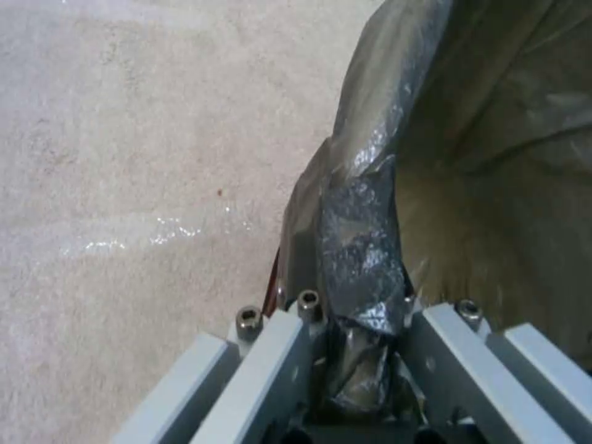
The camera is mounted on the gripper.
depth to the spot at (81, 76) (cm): 50.0
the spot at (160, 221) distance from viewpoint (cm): 44.8
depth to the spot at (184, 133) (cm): 51.5
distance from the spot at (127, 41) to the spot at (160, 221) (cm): 29.3
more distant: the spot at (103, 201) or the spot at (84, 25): spot at (84, 25)
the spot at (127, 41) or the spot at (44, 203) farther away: spot at (127, 41)
